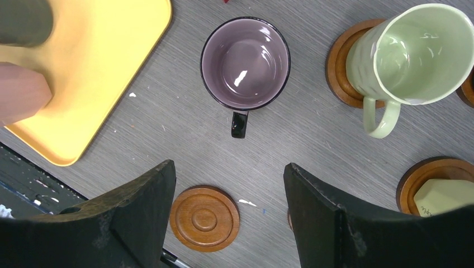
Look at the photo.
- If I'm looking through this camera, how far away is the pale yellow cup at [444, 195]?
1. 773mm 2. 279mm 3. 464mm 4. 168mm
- 2
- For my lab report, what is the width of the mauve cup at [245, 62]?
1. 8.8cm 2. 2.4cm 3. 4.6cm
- 1
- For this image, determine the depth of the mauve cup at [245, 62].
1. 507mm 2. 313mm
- 2
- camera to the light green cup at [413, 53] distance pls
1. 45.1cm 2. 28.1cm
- 2
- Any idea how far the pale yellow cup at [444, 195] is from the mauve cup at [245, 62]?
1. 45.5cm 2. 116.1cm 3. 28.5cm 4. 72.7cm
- 3
